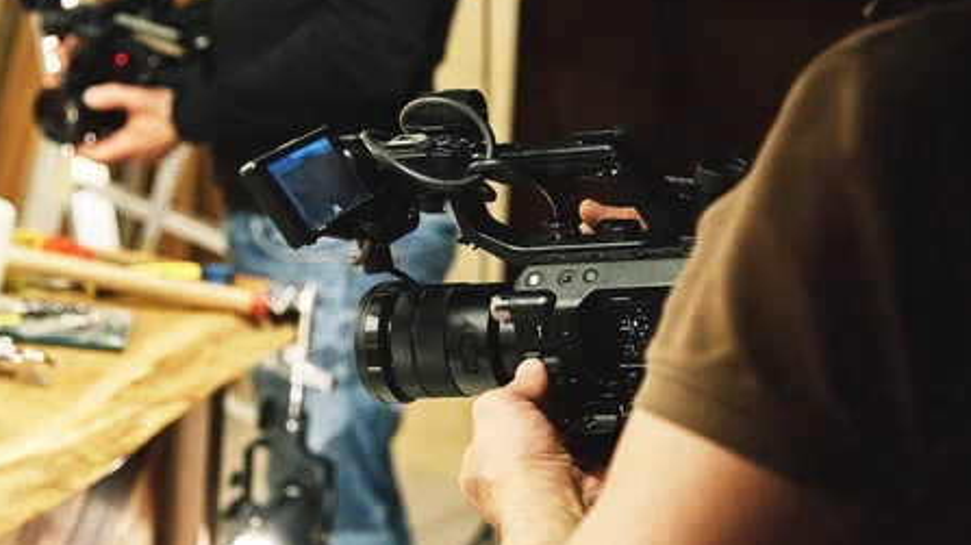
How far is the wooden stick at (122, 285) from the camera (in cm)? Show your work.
Opposite edges: (6, 257), (268, 307)
Real size ≈ 32.9 cm
Apparent size = √((268 − 6)² + (307 − 257)²) = 267 px
Focal length ≈ 1310 px
Distance from the camera = focal length × real size / apparent size = 1310 × 32.9 / 267 = 161.4 cm
